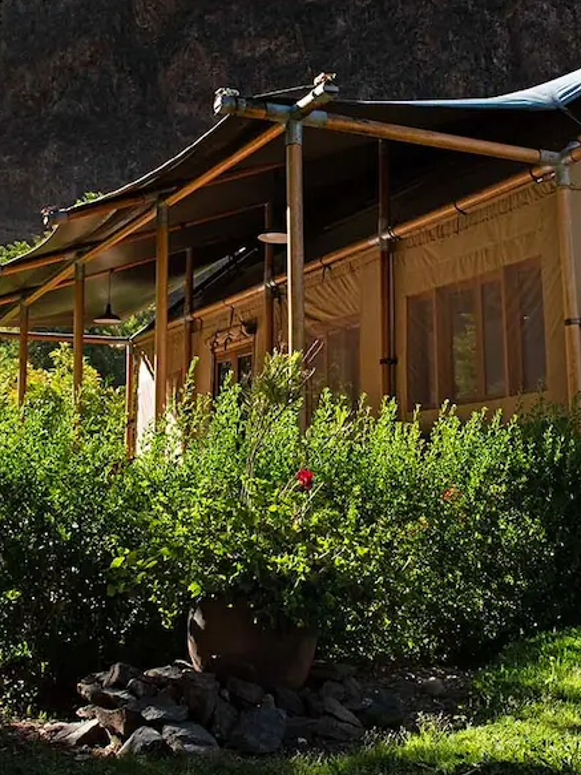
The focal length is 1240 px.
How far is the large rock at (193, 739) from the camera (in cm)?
550.8
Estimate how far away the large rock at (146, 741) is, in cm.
548.4
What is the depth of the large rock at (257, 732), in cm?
564.5
